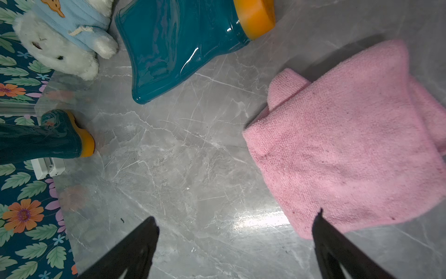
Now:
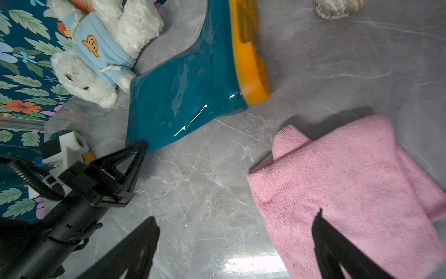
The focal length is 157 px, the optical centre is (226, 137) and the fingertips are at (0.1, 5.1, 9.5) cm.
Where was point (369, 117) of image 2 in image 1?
[380, 43]
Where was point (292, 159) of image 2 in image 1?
[289, 105]
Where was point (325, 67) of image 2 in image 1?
out of view
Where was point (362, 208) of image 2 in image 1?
[366, 150]
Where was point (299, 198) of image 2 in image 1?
[298, 147]
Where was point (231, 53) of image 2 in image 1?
out of view
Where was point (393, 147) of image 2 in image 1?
[406, 77]
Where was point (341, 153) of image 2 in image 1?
[345, 91]
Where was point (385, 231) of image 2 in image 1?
[389, 170]
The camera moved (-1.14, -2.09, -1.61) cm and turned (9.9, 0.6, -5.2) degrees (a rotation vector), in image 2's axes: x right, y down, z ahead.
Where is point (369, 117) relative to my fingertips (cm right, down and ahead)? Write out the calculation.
Match in image 1: (380, 43)
Lens distortion: small, but non-square pixels can throw off triangulation
Depth by eye ≈ 17.0 cm
Right of the camera ≈ 15.5 cm
Down from the camera ≈ -2.0 cm
From the fingertips = (right, down, depth) − fingertips = (15.5, -2.0, 17.0) − (0.1, 5.1, 9.5) = (15.4, -7.1, 7.5) cm
Between the fingers? no
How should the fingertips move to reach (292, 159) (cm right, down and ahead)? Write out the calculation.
Match in image 1: (289, 105)
Lens distortion: small, but non-square pixels can throw off triangulation
Depth by eye ≈ 19.0 cm
Right of the camera ≈ 8.0 cm
Down from the camera ≈ 2.5 cm
From the fingertips = (right, down, depth) − fingertips = (8.0, 2.5, 19.0) − (0.1, 5.1, 9.5) = (7.9, -2.6, 9.5) cm
Between the fingers? no
